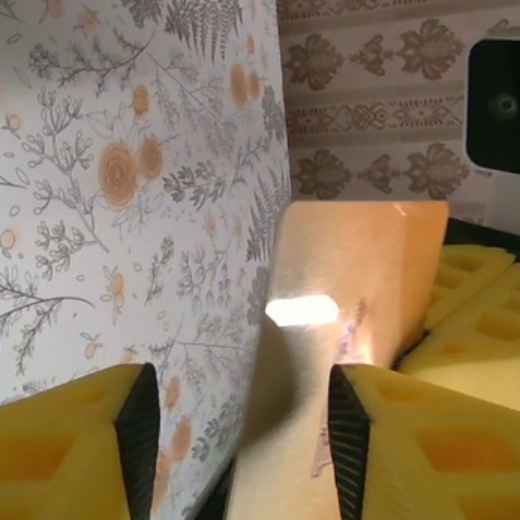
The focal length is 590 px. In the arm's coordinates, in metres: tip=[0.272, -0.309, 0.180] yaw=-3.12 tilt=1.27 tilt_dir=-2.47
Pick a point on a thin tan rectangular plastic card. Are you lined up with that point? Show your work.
Thin tan rectangular plastic card: at (355, 265)
Spot straight below the gripper: (244, 389)
Error right in the picture ≈ 0.005 m
Error up in the picture ≈ 0.019 m
Picture right, in the arm's axes = (cos(yaw), sin(yaw)) = (cos(-3.12), sin(-3.12)) = (-1.000, -0.022)
Picture up, in the arm's axes = (-sin(yaw), cos(yaw)) = (0.022, -1.000)
Move = error right × picture right + error up × picture up = 0.005 × (-1.000, -0.022) + 0.019 × (0.022, -1.000) = (-0.005, -0.019) m
Goal = tip + move = (0.272, -0.309) + (-0.005, -0.019) = (0.267, -0.328) m
Distance to move = √((-0.005)² + (-0.019)²) = 0.01965 m
Lined up (within 0.02 m)? 0.01965 < 0.02, so yes
